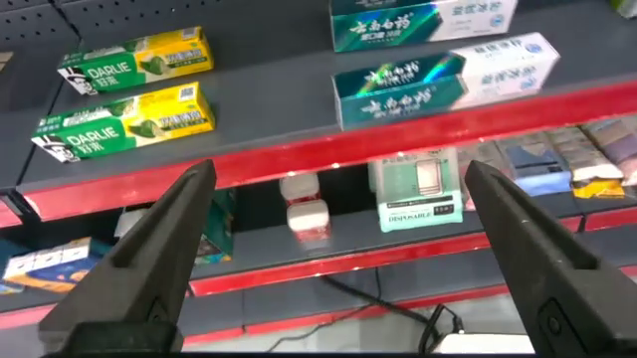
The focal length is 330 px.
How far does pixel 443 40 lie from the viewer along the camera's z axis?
1.315 ft

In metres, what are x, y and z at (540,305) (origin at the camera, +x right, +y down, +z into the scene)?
(0.058, 0.031, 0.085)

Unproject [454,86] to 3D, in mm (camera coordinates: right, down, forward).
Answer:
(130, -97, 315)

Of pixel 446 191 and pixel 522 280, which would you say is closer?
pixel 522 280

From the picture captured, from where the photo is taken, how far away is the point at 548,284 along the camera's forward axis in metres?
0.082

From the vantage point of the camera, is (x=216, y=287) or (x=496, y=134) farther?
(x=216, y=287)

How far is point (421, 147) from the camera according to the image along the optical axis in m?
0.359

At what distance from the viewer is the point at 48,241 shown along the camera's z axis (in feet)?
2.230

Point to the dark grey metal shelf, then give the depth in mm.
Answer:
(280, 89), 387 mm

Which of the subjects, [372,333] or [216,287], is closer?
[216,287]

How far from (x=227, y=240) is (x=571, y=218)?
0.716 m

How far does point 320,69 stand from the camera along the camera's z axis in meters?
0.399

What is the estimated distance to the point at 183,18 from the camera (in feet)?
1.628

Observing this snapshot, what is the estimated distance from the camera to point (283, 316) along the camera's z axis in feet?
3.078

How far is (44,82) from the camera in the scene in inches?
17.73

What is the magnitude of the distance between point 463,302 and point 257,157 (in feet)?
3.529

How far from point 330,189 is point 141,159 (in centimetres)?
45.5

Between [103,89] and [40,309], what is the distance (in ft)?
1.811
